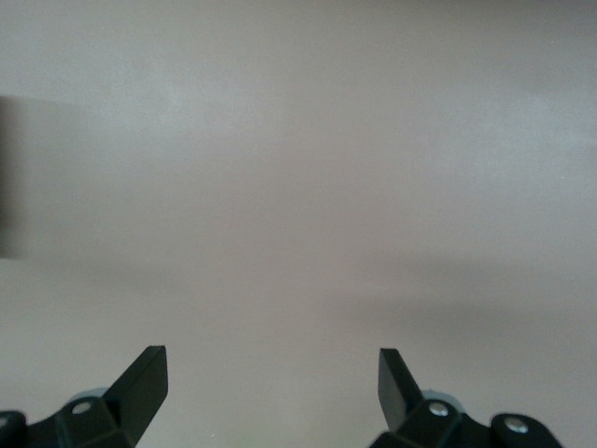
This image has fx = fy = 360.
Can you tell how far the spot at (x=416, y=19) is from the camera, in centimeters? Reply in plain English.
Answer: Measured from the camera, the spot at (x=416, y=19) is 51.0 cm away.
Quick one: depth of the spot at (x=286, y=431), in centimeters? Reply in plain English.
Answer: The spot at (x=286, y=431) appears at a camera distance of 62.3 cm.
How far from the camera would you say the spot at (x=545, y=40) is, in centimeters? Reply in plain English.
Answer: The depth at the spot at (x=545, y=40) is 50.9 cm.
Where along the depth axis is the spot at (x=201, y=222), counting from the camera, in centimeters? Reply in plain English.
Answer: From the viewpoint of this photo, the spot at (x=201, y=222) is 56.8 cm away.
So how far away from us is the spot at (x=508, y=367) in this picture, in centimeters? Reply in plain English.
Answer: From the viewpoint of this photo, the spot at (x=508, y=367) is 59.0 cm away.
How much distance separates the camera from the spot at (x=412, y=55), in centimeters? Reply in plain English.
Answer: The depth at the spot at (x=412, y=55) is 51.8 cm.
Depth to the spot at (x=264, y=203), please. Report lengths in centimeters. Reply in plain English.
Answer: The photo places the spot at (x=264, y=203) at a depth of 56.0 cm.
